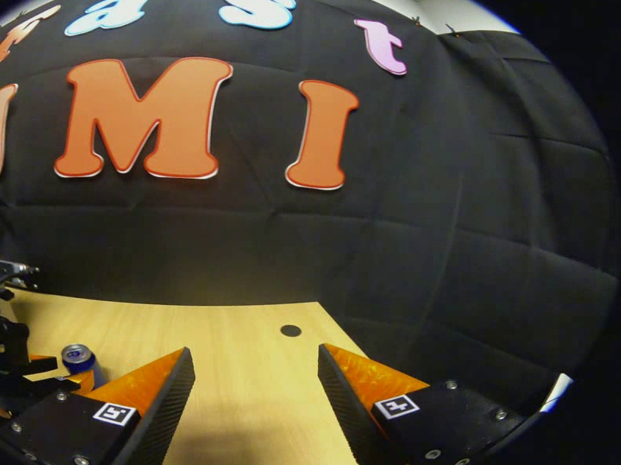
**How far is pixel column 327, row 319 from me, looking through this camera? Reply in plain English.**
Roughly 74.9 cm from the viewpoint.

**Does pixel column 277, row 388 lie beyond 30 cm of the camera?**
yes

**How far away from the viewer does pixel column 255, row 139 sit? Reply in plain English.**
It's about 53.0 cm away.

